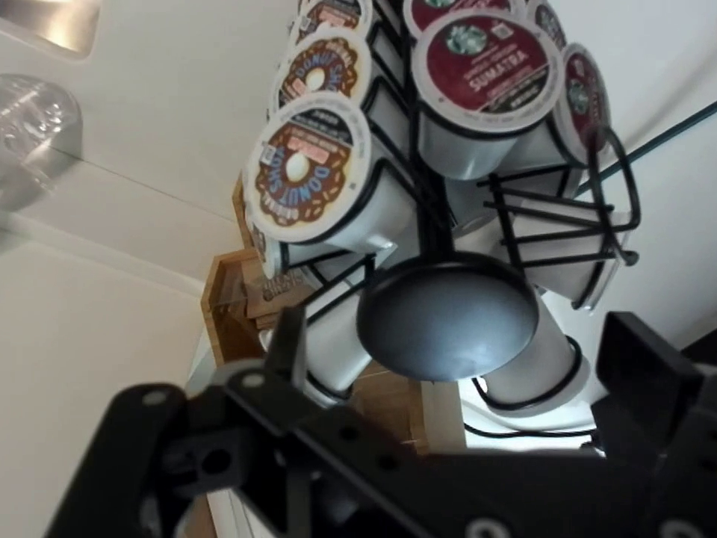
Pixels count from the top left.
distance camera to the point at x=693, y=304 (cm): 68.5
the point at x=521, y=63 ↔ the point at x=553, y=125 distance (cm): 3.6
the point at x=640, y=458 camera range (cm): 74.2
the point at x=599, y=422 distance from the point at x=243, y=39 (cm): 71.1
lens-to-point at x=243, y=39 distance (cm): 46.6
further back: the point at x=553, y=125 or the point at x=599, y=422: point at x=599, y=422
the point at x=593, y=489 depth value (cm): 8.8
